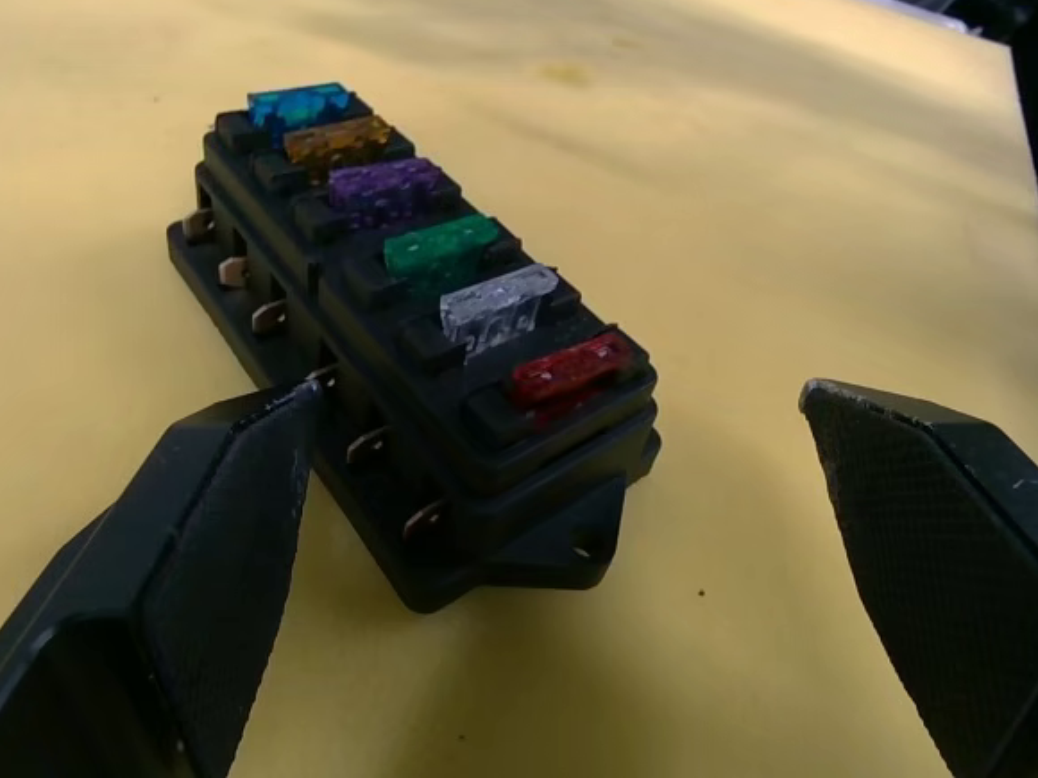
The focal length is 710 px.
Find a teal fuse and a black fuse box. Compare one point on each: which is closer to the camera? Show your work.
Teal fuse: at (276, 111), depth ≈ 13.9 cm
Black fuse box: at (467, 487), depth ≈ 9.8 cm
Depths: 9.8 < 13.9
Answer: black fuse box
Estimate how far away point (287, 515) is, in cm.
8.9
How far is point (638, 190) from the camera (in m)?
0.211
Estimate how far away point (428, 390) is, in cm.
10.0
